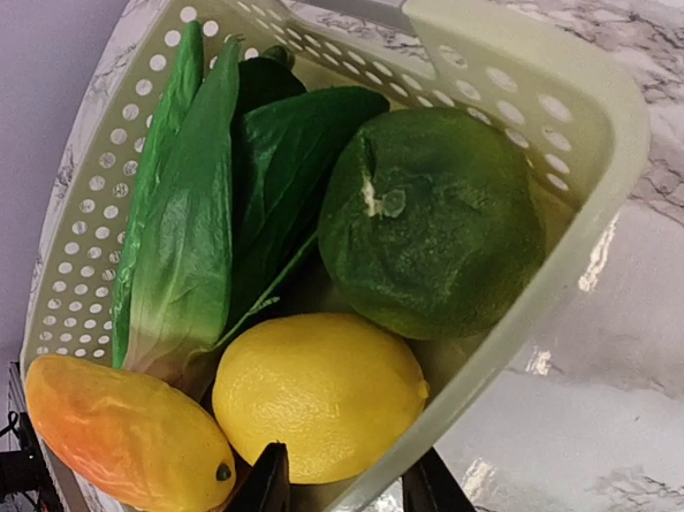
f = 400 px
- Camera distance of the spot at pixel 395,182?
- 11.3 cm.
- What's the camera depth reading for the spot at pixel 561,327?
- 12.9 cm.
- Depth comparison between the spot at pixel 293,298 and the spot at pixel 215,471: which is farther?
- The spot at pixel 293,298.
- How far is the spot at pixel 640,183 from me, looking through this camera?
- 11.8 cm.
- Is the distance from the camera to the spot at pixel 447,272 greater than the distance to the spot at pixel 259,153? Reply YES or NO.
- NO.
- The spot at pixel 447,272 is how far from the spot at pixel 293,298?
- 9.5 cm.
